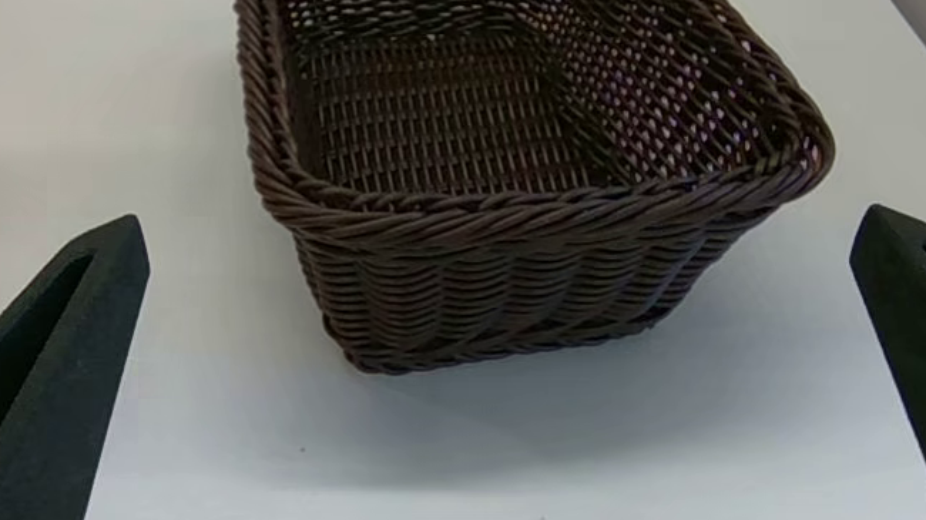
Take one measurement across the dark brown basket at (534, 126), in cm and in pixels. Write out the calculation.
True size ≈ 21.5 cm
Opposite edges: (249, 133), (776, 58)
Size in the image = sqrt((776 - 249)^2 + (133 - 58)^2) = 532 px
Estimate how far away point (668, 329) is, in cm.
40.1
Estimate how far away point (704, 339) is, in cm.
39.6
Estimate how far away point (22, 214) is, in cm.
45.0
